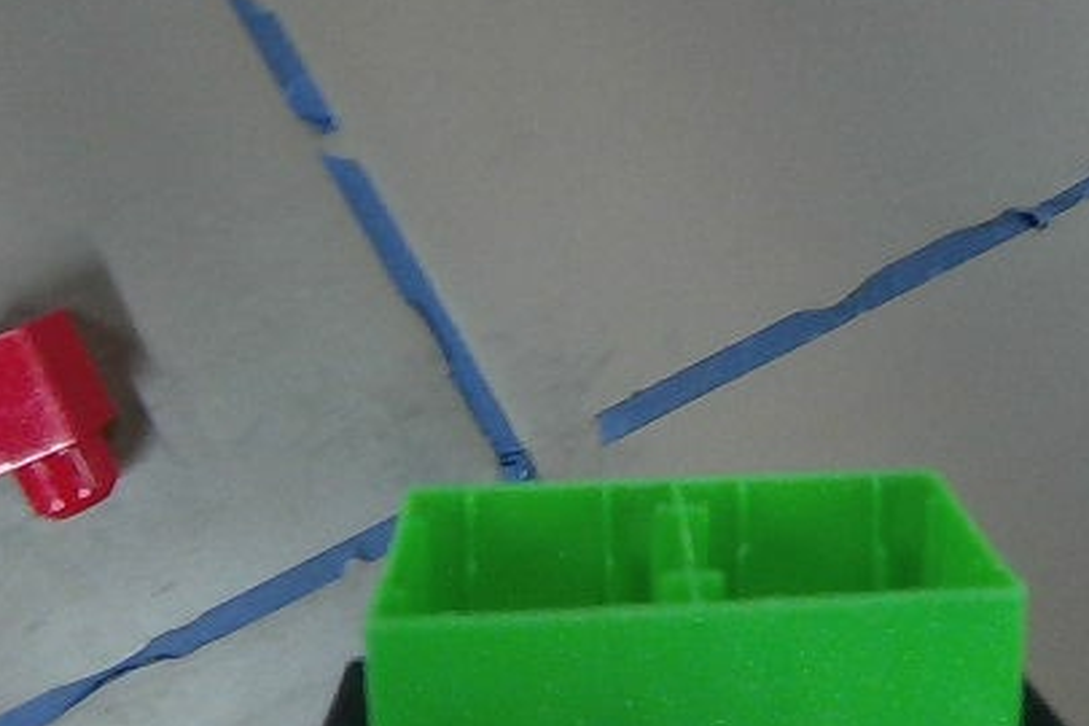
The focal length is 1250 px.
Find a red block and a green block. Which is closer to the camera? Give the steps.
Red block: pixel (28, 399), depth ~ 35.2 cm
Green block: pixel (697, 692), depth ~ 11.7 cm
Compare the depths: 11.7 < 35.2
Closer to the camera: green block
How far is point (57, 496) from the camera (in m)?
0.364
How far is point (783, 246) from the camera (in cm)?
37.8
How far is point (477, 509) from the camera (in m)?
0.142
